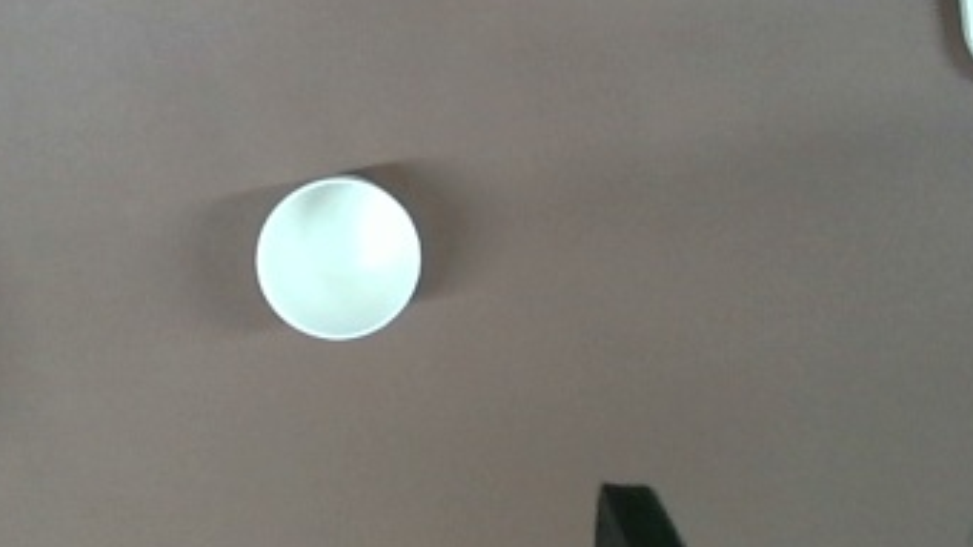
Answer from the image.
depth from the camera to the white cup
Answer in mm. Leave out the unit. 591
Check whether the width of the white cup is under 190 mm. yep
